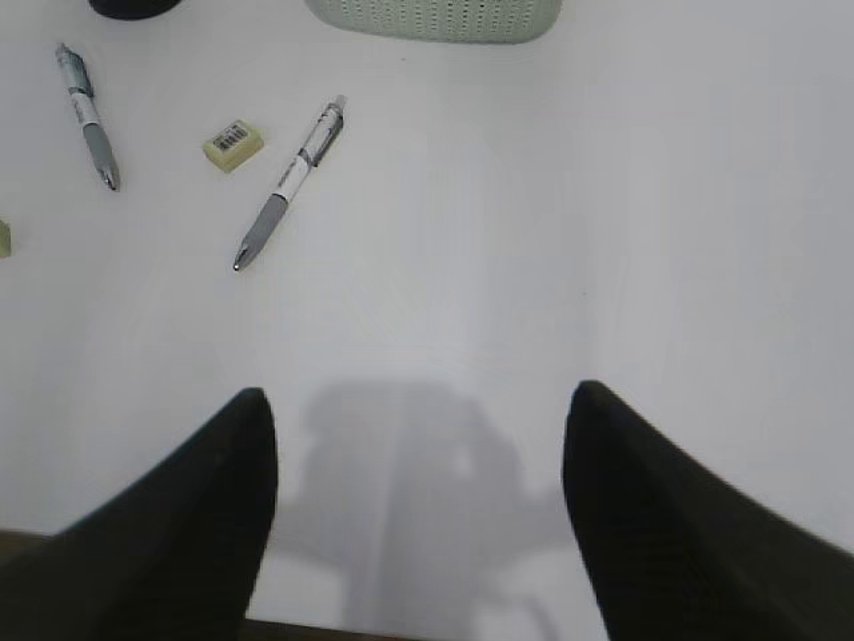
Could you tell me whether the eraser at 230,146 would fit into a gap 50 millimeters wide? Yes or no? Yes
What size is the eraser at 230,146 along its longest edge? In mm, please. It measures roughly 36 millimeters.
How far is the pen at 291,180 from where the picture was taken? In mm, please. I'd say 405 millimeters.
